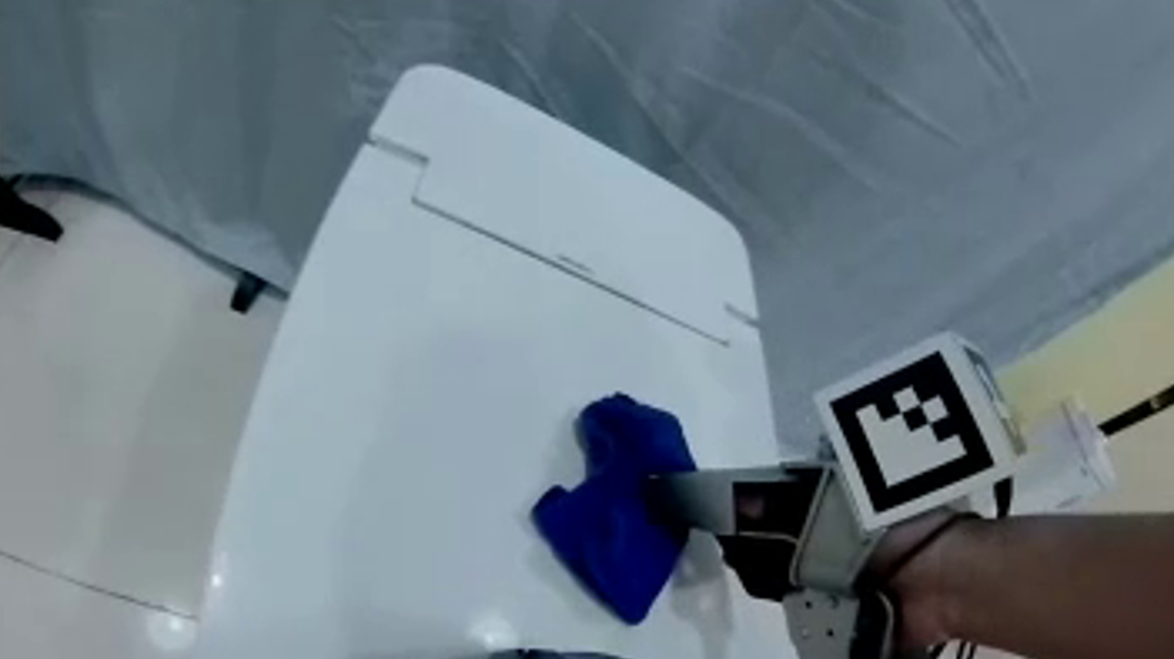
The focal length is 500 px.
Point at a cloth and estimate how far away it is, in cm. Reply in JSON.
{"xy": [620, 510], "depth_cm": 29.1}
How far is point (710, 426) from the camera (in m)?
0.39
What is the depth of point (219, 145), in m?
0.58
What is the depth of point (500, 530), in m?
0.27
